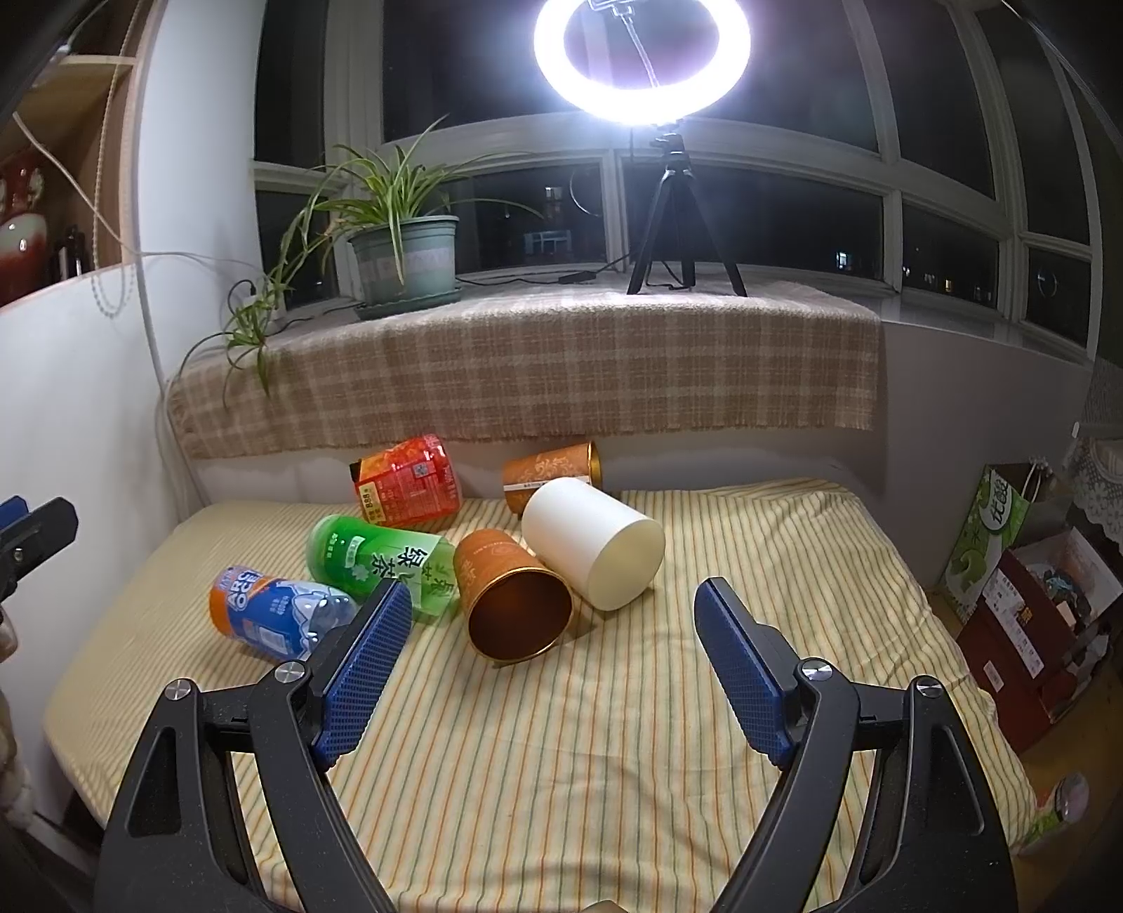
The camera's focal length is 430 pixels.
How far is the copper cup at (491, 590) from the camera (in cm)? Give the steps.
Actual span ~ 9.4 cm
Opposite edges: (453, 558), (554, 643)
Apparent span = sqrt((554 - 453)**2 + (643 - 558)**2) = 132 px
Depth = focal length * actual span / apparent span = 430 * 9.4 / 132 = 30.6 cm
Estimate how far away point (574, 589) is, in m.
0.295
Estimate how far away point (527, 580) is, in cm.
30.1
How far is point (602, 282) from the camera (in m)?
0.577
